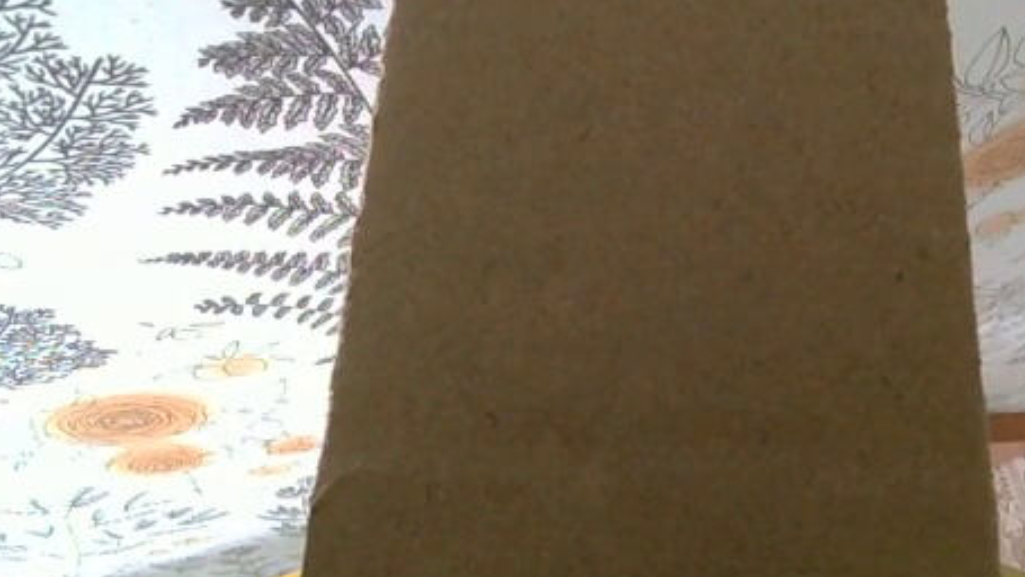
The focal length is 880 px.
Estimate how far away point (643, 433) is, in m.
0.069
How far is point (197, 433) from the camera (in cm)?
24.9
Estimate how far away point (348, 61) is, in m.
0.125
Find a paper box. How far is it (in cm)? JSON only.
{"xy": [649, 406], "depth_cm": 6.9}
